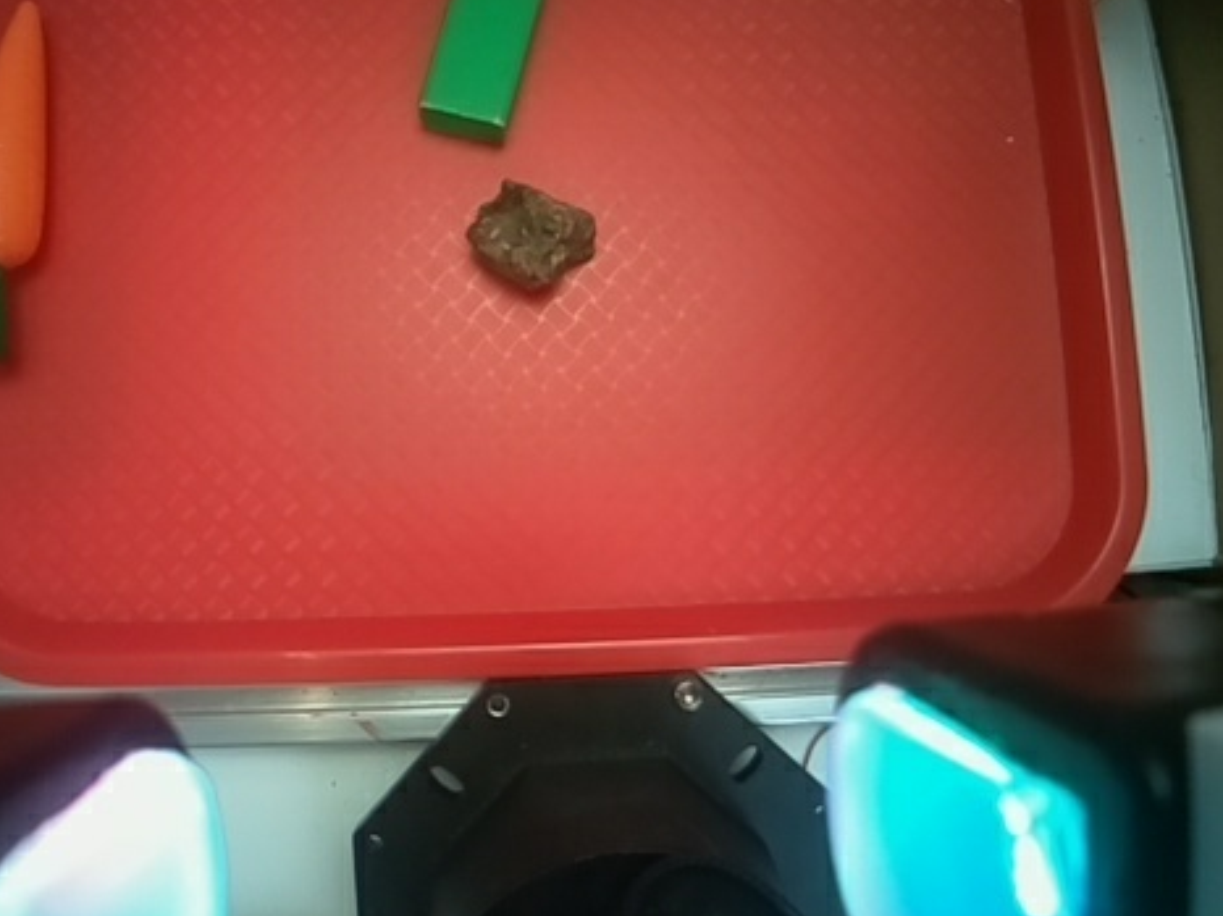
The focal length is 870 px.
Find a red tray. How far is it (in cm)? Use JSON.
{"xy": [838, 486], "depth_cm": 26.6}
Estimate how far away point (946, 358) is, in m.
0.27
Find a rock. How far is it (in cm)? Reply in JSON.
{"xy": [536, 234], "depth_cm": 26.1}
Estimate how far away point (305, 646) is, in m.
0.25
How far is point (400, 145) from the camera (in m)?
0.27
